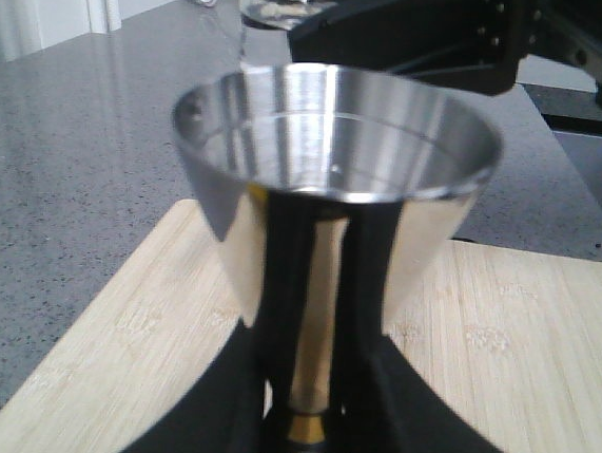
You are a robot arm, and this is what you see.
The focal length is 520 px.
What distance is the jigger located at <336, 181> from the camera at? Measure in centimeters. ~9.3 centimetres
Which has the larger distance to the camera, the surface at <373, 410> or the surface at <54, 359>? the surface at <54, 359>
does the surface at <112, 328> sit further than 50 centimetres away from the lens nope
How far off is the surface at <405, 87> from whoever took this picture? Measure in centimeters. ~8.5 centimetres
Please compare the surface at <558, 288> and the surface at <102, 433> and say which is nearer to the camera. the surface at <102, 433>
